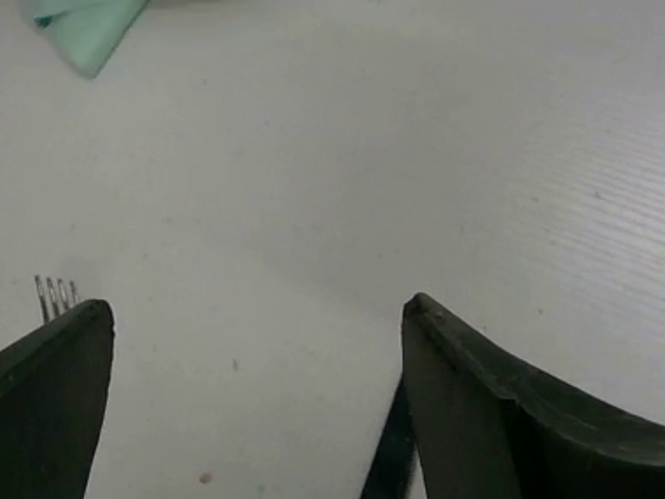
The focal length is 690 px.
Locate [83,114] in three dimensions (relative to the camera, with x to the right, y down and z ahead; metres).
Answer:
(-0.123, -0.066, 0.330)

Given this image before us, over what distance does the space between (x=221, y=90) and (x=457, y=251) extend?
0.129 metres

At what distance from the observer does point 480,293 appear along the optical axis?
0.264 metres

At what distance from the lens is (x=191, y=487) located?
283 mm

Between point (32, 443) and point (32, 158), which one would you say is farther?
point (32, 158)

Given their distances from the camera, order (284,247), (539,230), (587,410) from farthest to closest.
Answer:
(284,247) → (539,230) → (587,410)

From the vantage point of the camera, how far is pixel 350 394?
0.271 m

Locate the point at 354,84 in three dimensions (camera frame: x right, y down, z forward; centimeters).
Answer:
(0.9, -7.0, 29.2)

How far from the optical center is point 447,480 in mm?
114

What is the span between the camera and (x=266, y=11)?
310 millimetres

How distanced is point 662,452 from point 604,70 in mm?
225

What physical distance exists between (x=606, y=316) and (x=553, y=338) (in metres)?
0.019

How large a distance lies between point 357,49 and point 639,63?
0.358 ft

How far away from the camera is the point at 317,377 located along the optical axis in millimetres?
276

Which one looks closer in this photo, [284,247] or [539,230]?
[539,230]

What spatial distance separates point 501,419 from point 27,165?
1.018 ft

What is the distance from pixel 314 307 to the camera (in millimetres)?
281

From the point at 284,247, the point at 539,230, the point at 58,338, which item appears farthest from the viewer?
the point at 284,247

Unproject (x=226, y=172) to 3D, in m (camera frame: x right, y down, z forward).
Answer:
(-0.047, -0.034, 0.302)

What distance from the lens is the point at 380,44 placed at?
0.292 metres

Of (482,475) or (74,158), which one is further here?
(74,158)

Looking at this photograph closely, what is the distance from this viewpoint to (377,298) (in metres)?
0.275

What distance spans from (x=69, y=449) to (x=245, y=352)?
0.169 meters
